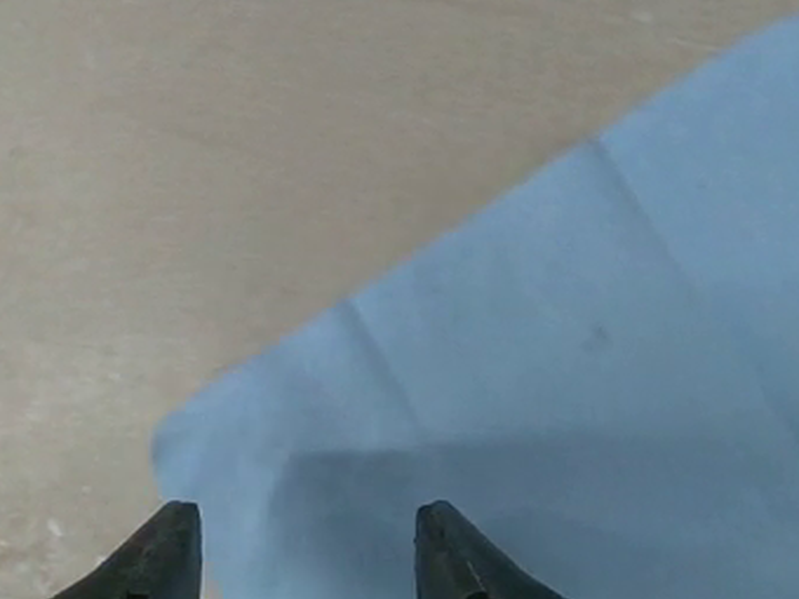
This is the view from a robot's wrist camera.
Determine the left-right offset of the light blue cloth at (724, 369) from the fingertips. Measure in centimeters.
6.8cm right
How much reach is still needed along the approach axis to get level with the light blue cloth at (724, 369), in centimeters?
1.8cm
